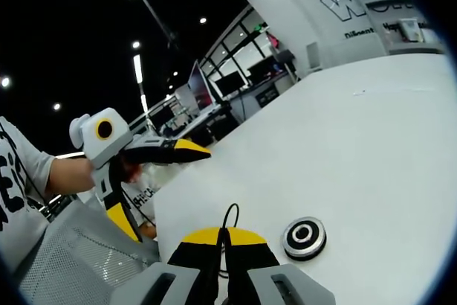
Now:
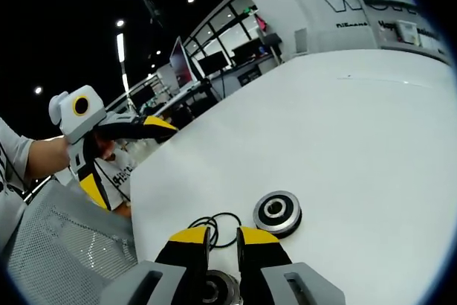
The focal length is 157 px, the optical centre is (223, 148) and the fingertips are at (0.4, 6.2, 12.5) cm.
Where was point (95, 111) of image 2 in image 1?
[120, 135]
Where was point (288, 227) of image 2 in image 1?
[314, 250]
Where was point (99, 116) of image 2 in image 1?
[125, 140]
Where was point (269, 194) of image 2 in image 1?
[297, 220]
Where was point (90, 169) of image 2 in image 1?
[118, 197]
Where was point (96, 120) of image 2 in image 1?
[122, 144]
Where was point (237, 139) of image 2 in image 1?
[261, 164]
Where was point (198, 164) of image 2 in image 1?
[224, 189]
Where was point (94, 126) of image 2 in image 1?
[120, 150]
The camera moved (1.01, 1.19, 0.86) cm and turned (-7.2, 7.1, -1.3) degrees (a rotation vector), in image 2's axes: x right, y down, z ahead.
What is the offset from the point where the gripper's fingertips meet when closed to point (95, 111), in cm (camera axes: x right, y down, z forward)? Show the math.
In image 1: (120, 135)
Lens distortion: too large to triangulate
Depth by eye ≈ 17.1 cm
Right of the camera ≈ -18.9 cm
Down from the camera ≈ -5.4 cm
From the fingertips = (right, down, depth) − fingertips = (-18.9, -5.4, 17.1) − (0.4, 6.2, 12.5) = (-19.3, -11.6, 4.6) cm
If I closed now, would that point be between the fingertips? no
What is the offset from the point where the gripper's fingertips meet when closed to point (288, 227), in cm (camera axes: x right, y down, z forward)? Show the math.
In image 1: (314, 250)
Lens distortion: too large to triangulate
Depth by eye ≈ 10.4 cm
Right of the camera ≈ 5.1 cm
Down from the camera ≈ 6.1 cm
From the fingertips = (right, down, depth) − fingertips = (5.1, 6.1, 10.4) − (0.4, 6.2, 12.5) = (4.7, -0.1, -2.1) cm
If I closed now, would that point be between the fingertips? maybe
